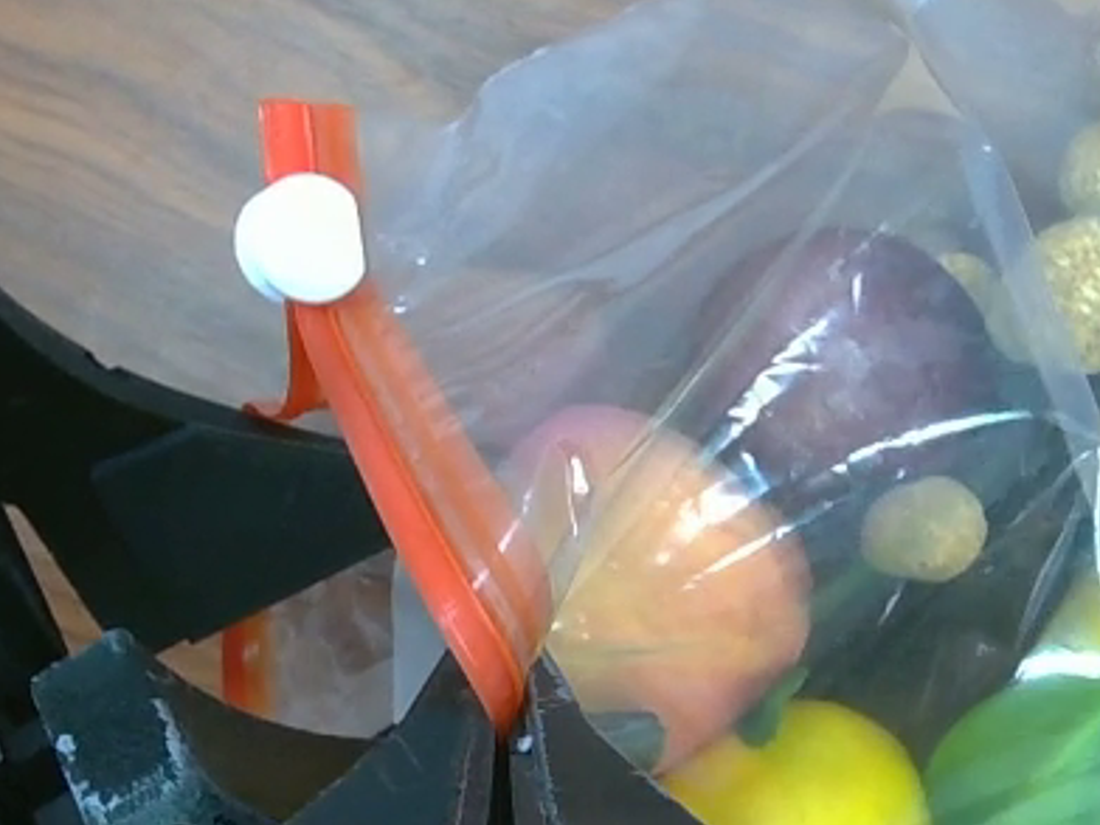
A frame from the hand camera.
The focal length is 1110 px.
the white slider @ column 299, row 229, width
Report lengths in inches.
0.6 inches.
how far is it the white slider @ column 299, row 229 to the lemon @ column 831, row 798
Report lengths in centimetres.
14.6 centimetres.
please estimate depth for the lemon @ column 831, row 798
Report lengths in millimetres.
210 millimetres.
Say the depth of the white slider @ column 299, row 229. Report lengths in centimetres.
12.8 centimetres.
